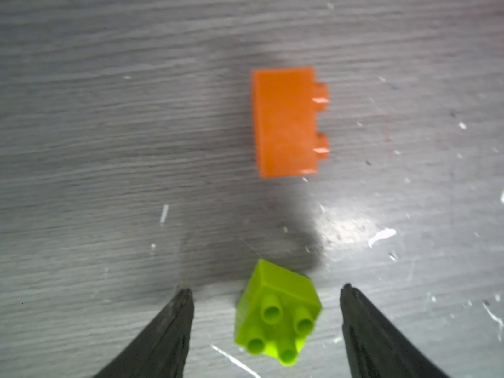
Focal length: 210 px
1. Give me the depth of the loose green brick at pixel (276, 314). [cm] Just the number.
8
